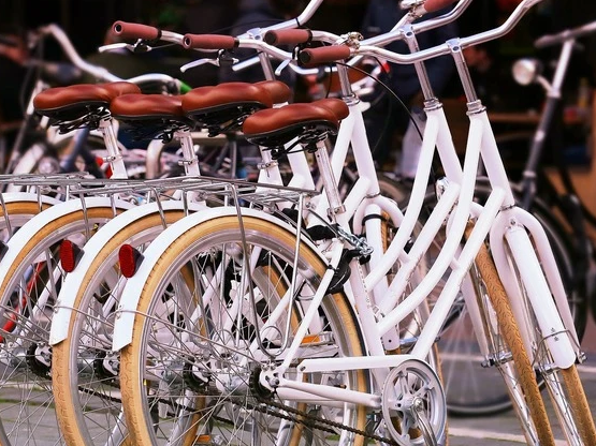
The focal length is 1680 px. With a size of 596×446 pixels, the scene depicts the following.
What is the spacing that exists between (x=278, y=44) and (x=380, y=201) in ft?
2.31

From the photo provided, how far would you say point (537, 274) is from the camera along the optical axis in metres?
4.92

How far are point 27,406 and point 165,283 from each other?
1.07 metres

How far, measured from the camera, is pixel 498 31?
4.70 m

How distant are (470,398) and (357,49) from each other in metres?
2.40

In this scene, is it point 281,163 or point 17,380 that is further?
point 281,163

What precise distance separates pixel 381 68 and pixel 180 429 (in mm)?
1499

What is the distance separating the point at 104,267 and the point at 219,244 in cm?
30

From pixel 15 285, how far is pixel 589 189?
8970mm

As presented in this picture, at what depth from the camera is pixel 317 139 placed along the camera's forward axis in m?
4.52

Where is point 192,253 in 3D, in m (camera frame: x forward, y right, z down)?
(4.15, -0.26, 0.08)

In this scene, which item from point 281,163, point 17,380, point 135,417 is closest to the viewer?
point 135,417

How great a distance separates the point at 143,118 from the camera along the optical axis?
4499 mm

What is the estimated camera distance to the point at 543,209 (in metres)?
7.01

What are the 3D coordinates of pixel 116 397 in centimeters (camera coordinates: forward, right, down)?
(470, -51, 49)

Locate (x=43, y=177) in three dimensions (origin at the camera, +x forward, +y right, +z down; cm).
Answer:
(455, -69, -12)

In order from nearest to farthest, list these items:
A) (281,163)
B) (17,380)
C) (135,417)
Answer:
1. (135,417)
2. (17,380)
3. (281,163)

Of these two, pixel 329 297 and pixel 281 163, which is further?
pixel 281 163

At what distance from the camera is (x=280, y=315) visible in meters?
4.53

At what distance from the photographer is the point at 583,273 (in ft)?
23.2

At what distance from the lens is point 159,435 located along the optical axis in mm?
4577

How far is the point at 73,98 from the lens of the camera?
469cm
